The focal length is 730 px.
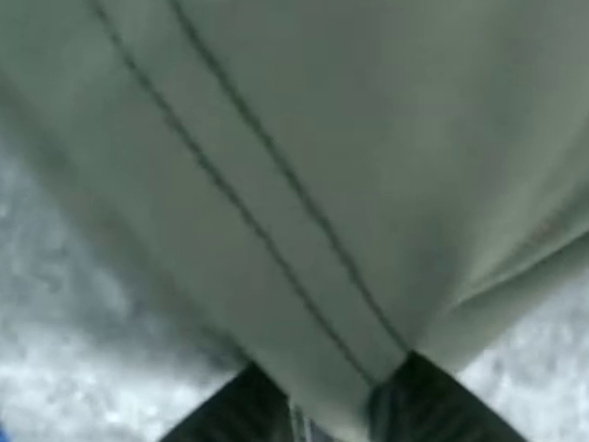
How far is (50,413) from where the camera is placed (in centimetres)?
10.4

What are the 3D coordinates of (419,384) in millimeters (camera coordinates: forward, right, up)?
(110, 19, -25)

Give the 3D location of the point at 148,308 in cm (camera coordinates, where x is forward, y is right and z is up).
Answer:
(9.7, -1.9, -1.1)

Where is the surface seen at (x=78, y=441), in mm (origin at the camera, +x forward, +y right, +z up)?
(108, -30, -31)

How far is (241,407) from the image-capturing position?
10.5cm

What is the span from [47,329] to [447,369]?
6.0 centimetres

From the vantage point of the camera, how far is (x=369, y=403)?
114mm

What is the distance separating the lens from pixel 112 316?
97mm

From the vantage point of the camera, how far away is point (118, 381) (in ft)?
0.338

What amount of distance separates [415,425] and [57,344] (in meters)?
0.049

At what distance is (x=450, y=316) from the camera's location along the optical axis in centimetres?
11.3

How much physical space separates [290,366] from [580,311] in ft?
0.157

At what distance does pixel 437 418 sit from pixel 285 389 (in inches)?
0.90

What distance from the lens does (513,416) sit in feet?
0.414

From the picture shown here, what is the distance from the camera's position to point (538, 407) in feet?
0.413

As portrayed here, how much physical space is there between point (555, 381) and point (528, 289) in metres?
0.023

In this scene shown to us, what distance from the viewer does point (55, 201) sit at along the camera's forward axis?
0.287ft
